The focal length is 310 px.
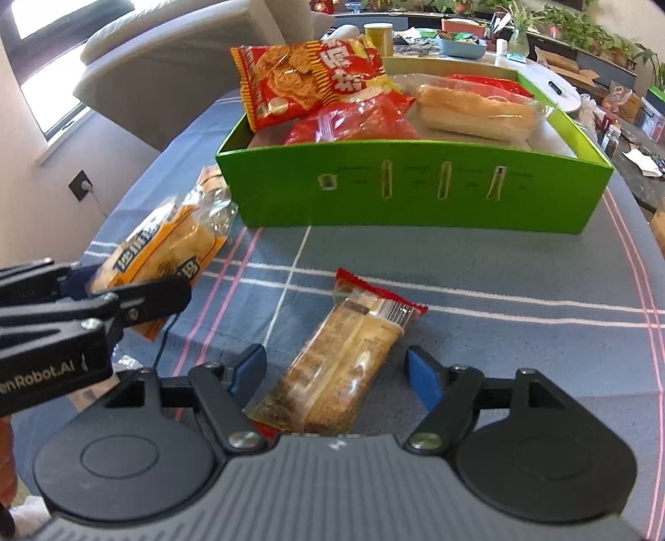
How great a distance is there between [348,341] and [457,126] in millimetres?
207

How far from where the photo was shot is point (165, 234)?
12.9cm

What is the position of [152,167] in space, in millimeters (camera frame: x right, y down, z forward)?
(-230, -137, 320)

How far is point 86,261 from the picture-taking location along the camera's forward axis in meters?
0.239

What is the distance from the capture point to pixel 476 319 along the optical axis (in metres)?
0.165

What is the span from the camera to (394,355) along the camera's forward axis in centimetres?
16.0

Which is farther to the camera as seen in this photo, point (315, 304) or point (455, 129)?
point (455, 129)

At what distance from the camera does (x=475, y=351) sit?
154mm

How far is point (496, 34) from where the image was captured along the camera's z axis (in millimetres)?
785

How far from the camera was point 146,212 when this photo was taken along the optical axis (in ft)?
0.871

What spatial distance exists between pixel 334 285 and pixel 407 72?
0.263m

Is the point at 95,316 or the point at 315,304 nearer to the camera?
the point at 95,316

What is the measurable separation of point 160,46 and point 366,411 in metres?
0.639

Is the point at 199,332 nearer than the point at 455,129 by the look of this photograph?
Yes

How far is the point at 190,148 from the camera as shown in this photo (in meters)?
0.328

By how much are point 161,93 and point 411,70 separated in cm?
55.8

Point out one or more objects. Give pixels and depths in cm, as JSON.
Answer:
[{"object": "red-ended biscuit packet", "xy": [345, 358], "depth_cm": 13.0}, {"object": "green box", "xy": [416, 196], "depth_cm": 18.9}]

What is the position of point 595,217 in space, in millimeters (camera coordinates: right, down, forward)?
(230, -52, 197)
